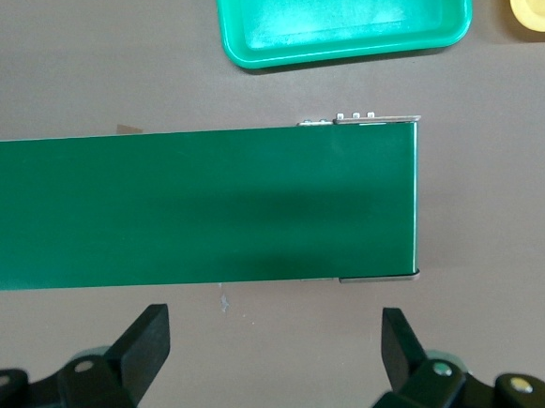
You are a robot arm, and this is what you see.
Relative to where the jaws point in the wrist view, the green tray at pixel column 288, row 11 is 22 cm up.
The fingertips would come level with the green tray at pixel column 288, row 11 after a forward move of 25 cm.
